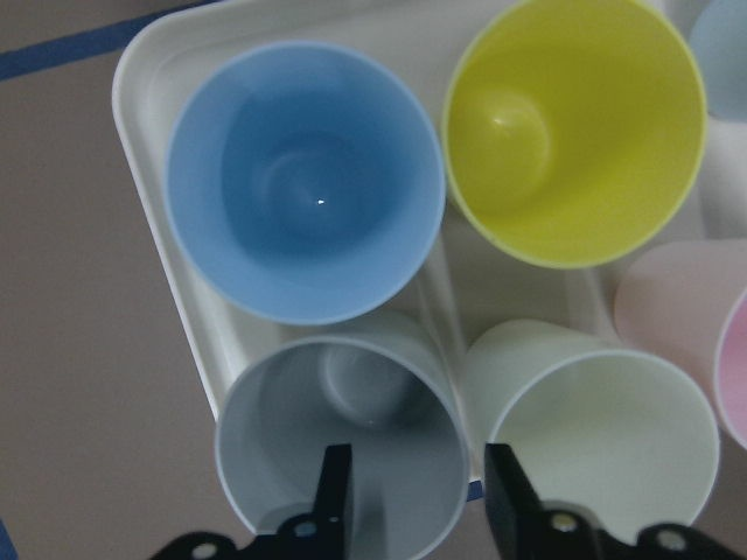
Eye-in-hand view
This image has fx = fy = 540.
Input: I'd like to know the width of the cup seen at (305, 172).
Output: To grasp the cup seen at (305, 172), the gripper must open about 2.9 inches.
Input: What depth does the camera see the cup seen at (305, 172) at?
Output: Relative to the camera, the cup seen at (305, 172) sits at a depth of 8.8 inches.
